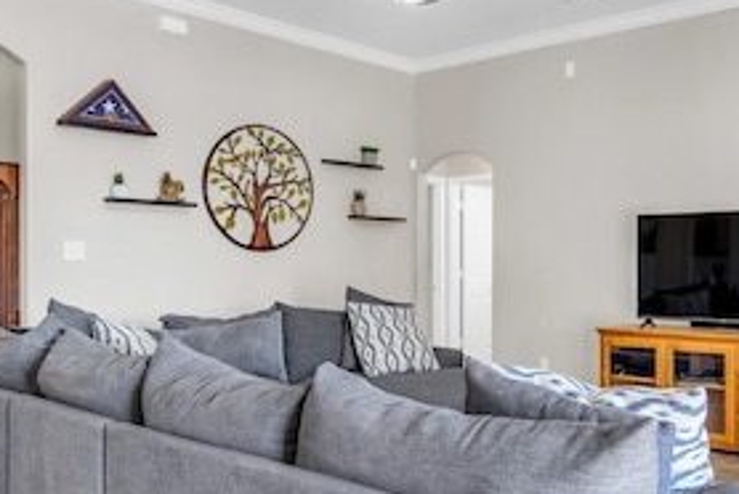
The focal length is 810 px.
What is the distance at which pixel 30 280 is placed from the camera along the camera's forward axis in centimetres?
490

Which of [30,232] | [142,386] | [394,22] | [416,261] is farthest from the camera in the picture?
[416,261]

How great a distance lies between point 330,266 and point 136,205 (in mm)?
1597

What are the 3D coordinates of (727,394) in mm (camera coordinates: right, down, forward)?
(2099, 865, 4474)

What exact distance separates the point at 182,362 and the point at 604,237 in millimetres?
3848

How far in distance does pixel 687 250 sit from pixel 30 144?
397cm

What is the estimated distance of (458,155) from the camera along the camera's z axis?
22.0 ft

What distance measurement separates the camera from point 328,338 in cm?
508

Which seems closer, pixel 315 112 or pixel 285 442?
pixel 285 442

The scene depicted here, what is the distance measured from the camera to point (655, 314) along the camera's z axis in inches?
202

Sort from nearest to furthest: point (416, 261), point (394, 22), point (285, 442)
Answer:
point (285, 442)
point (394, 22)
point (416, 261)

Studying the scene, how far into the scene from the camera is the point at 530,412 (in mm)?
1701

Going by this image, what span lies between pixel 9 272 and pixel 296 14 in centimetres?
248

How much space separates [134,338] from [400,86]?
12.3ft

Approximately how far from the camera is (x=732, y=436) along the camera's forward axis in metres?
4.45

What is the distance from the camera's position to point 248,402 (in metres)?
2.17

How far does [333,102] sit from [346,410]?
484 centimetres

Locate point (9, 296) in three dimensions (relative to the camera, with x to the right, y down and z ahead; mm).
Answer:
(-2054, 289, 5102)

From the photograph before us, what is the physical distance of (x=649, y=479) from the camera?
1420mm

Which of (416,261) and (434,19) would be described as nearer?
(434,19)

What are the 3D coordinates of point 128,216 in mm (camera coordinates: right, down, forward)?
(-1457, -189, 5342)

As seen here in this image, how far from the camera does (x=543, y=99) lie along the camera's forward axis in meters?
6.05

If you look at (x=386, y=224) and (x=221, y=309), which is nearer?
(x=221, y=309)
